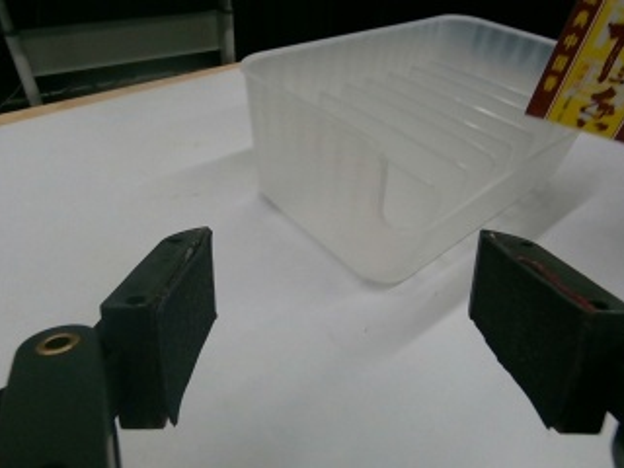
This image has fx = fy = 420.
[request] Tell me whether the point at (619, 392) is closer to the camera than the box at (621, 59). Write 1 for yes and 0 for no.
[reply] 1
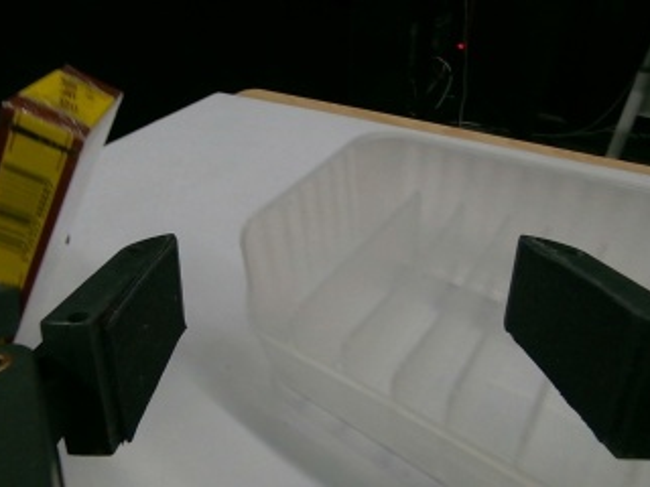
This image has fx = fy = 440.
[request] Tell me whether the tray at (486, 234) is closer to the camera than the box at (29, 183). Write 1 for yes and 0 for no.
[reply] 0
